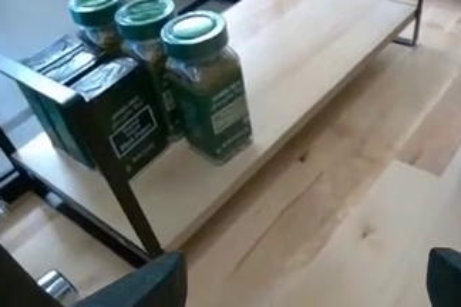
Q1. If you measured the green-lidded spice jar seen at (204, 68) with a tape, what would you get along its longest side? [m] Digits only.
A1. 0.111

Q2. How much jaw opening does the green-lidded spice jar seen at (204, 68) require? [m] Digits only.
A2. 0.051

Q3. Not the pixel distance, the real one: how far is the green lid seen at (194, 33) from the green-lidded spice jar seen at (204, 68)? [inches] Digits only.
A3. 0.9

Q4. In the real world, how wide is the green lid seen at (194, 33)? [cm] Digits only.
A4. 4.2

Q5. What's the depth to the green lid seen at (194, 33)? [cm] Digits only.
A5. 30.6

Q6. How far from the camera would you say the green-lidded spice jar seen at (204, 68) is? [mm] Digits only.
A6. 316

